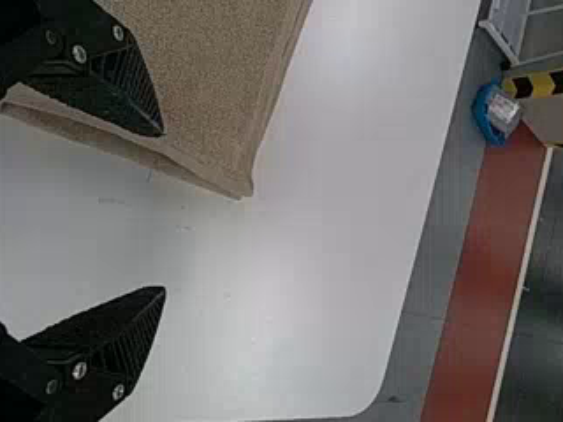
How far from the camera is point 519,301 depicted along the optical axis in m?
2.589

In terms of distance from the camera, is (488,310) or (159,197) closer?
(159,197)

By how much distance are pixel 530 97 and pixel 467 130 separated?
17.91 inches

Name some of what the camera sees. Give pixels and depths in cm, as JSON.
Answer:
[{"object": "towel", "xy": [210, 80], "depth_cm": 26.1}]

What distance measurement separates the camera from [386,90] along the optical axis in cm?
37.8

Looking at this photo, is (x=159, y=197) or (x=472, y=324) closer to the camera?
(x=159, y=197)

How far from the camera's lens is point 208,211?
28.0 centimetres

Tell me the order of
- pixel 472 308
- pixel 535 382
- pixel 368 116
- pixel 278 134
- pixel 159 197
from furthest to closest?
pixel 535 382, pixel 472 308, pixel 368 116, pixel 278 134, pixel 159 197

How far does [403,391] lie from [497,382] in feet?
3.687

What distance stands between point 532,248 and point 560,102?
111.2 cm

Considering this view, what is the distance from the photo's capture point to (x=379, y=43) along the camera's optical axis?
36.7 centimetres

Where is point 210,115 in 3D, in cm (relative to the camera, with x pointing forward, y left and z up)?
(26.3, 4.8, 6.5)

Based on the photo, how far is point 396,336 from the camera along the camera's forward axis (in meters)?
1.752

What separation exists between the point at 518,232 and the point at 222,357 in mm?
2708

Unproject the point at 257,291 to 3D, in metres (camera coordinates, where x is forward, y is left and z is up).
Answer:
(0.310, 0.019, -0.065)

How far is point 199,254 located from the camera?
27.9 centimetres

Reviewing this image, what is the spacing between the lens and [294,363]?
33.8cm

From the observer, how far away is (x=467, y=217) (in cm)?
203.0
